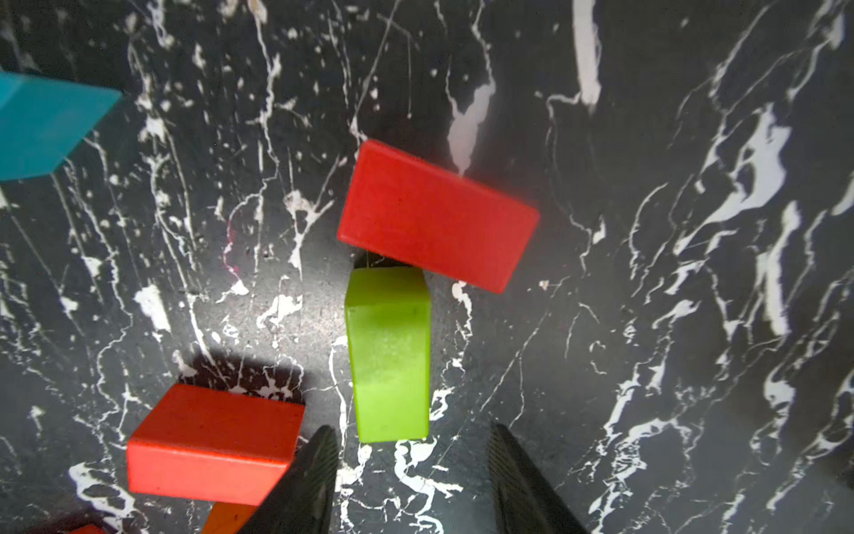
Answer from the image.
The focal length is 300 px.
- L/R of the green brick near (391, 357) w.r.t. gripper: left
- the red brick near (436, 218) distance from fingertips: 6.5 centimetres
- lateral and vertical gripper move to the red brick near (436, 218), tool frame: right: 0.5 centimetres, then up: 6.0 centimetres
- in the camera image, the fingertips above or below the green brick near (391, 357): below
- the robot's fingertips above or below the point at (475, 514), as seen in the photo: above
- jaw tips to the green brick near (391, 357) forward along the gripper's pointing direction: 2.0 centimetres
